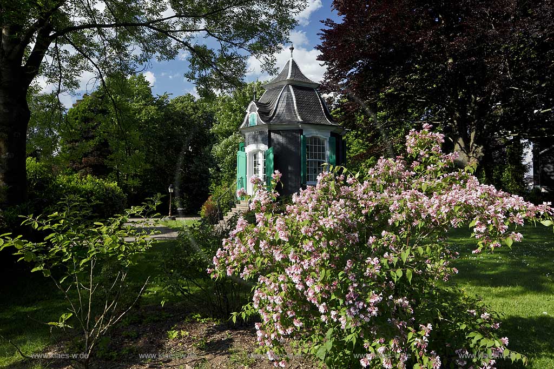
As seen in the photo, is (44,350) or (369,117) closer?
(44,350)

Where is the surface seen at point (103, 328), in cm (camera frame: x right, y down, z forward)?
(-166, 137, 326)

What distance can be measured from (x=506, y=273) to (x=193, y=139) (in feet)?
82.3

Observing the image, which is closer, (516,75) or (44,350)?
(44,350)

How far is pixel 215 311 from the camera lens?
4.82 metres

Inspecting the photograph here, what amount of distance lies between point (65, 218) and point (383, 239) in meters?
3.56

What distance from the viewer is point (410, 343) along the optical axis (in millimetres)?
2551

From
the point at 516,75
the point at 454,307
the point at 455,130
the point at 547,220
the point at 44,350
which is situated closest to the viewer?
the point at 547,220

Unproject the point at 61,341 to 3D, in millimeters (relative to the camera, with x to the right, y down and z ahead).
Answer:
(-2673, 1952, 4238)

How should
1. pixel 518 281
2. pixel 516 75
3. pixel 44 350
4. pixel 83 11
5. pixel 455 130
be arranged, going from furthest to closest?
pixel 455 130, pixel 516 75, pixel 83 11, pixel 518 281, pixel 44 350

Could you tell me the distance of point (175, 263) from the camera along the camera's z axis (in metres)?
4.65

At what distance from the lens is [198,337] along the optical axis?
165 inches

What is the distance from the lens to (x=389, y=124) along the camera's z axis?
1444 centimetres

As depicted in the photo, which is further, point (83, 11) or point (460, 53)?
point (460, 53)

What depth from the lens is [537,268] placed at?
304 inches

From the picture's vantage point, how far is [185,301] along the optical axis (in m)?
5.43

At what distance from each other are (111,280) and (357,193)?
3584mm

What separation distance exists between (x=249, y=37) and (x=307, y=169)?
6.65m

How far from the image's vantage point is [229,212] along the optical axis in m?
17.2

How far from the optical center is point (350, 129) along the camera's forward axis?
49.2 feet

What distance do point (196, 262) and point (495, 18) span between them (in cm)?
1235

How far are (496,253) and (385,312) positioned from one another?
28.0 feet

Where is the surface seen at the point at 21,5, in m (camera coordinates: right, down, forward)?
(-3.94, -2.77, 5.28)
